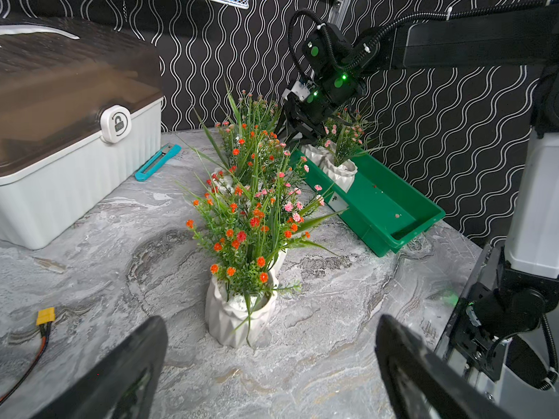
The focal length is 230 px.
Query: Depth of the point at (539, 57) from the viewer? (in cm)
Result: 28 cm
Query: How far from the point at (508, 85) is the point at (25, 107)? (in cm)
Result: 87 cm
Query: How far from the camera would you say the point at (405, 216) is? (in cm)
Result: 65 cm
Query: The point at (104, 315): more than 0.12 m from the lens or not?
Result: yep
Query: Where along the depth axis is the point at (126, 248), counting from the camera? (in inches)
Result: 14 in
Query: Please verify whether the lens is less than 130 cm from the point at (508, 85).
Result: yep
